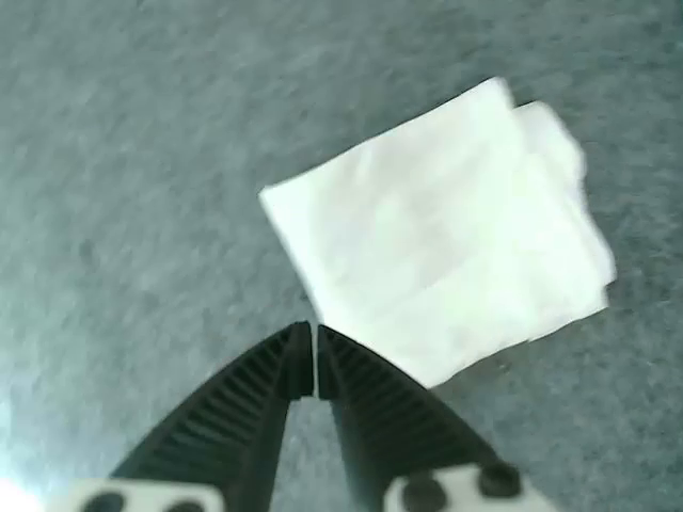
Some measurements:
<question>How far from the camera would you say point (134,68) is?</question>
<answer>0.328 metres</answer>
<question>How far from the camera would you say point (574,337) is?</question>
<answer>0.290 metres</answer>
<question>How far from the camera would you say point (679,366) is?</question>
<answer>0.284 metres</answer>
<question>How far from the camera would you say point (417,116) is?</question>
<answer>0.310 metres</answer>
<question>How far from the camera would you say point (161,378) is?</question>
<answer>0.303 metres</answer>
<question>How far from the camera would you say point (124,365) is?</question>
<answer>0.304 metres</answer>
